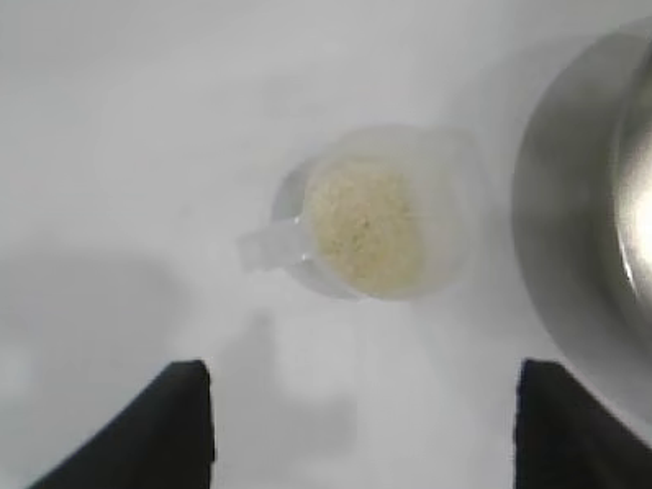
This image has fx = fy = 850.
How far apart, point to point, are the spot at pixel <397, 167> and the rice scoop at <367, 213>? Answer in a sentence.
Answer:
The vector from the spot at pixel <397, 167> to the rice scoop at <367, 213> has a length of 2.6 centimetres.
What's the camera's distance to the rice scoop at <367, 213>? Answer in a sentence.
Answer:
Along the camera's viewing axis, the rice scoop at <367, 213> is 38.6 centimetres out.
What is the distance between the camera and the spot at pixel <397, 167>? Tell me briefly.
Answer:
The spot at pixel <397, 167> sits 39.0 centimetres from the camera.
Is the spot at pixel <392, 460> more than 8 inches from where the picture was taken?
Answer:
Yes.
